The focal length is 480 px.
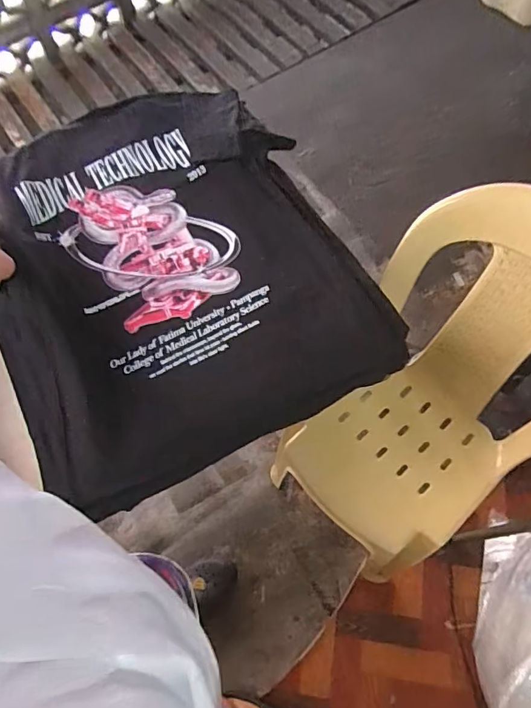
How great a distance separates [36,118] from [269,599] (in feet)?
7.725

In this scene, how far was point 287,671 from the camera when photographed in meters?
1.177

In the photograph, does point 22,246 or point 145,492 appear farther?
point 22,246

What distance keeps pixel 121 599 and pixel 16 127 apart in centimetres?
246.9

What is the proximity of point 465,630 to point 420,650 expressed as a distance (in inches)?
5.02

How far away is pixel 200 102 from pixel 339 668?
1.361 metres

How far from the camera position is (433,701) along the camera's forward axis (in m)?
1.176

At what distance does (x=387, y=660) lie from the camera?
4.042 feet

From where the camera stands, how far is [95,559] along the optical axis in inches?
14.24

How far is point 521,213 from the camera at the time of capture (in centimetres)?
81.6

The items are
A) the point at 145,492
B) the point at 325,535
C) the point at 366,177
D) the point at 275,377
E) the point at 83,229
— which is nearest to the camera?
the point at 145,492

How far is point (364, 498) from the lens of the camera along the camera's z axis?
3.156ft

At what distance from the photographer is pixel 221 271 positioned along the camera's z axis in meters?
0.785

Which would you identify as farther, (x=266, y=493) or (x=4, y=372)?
(x=266, y=493)

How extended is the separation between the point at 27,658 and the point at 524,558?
37.00 inches

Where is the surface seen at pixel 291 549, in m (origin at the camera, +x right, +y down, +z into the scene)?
(0.072, 0.547, 1.333)

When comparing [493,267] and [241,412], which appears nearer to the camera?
[241,412]

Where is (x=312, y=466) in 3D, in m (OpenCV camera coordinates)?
(0.096, 0.236, 1.008)

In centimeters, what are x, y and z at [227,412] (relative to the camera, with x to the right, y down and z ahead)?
(-5.6, 8.6, 69.9)

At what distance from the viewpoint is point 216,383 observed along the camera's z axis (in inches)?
27.89

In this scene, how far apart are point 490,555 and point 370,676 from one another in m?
0.440

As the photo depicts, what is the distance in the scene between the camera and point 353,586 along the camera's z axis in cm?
128.9

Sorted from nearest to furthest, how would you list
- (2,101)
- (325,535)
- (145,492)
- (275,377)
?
(145,492), (275,377), (325,535), (2,101)
